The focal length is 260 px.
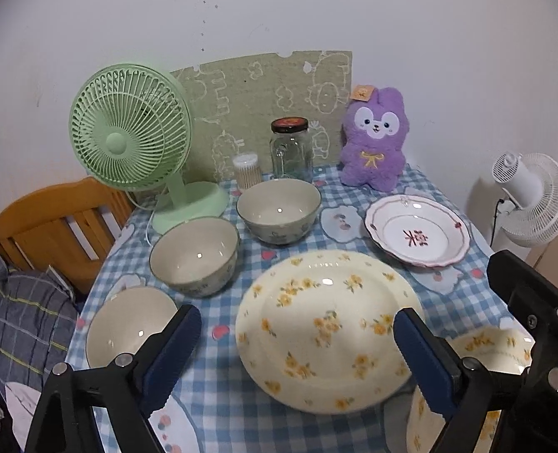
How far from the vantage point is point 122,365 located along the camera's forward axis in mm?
63

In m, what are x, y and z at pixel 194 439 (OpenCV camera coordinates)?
(-0.091, 0.214, 0.183)

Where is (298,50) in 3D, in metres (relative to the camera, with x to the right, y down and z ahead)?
(0.032, -0.355, 0.426)

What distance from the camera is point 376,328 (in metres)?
0.256

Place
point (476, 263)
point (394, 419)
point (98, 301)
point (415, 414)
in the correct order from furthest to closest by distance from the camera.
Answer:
point (98, 301)
point (476, 263)
point (394, 419)
point (415, 414)

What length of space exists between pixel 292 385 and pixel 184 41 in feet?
1.934

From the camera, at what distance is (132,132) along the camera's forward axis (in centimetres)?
29.2

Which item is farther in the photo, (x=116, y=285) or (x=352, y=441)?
(x=116, y=285)

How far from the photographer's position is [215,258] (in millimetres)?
355

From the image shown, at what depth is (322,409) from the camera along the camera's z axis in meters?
0.179

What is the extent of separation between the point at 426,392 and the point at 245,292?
0.288m

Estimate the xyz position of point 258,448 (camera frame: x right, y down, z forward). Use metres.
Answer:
(-0.024, 0.211, 0.175)

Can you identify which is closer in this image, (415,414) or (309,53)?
(415,414)

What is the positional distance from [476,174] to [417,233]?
0.486 m

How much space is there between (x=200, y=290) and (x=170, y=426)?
6.56 inches

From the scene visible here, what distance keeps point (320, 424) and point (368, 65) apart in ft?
2.013

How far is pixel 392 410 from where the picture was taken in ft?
0.611

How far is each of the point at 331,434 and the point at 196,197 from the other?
0.471 m

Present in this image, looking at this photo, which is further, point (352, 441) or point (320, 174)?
point (320, 174)

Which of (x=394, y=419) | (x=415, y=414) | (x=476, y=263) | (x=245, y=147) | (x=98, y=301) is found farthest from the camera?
(x=245, y=147)

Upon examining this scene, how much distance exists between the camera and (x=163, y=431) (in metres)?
0.187

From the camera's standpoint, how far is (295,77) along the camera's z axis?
463 mm

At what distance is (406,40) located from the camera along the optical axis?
1.306 feet
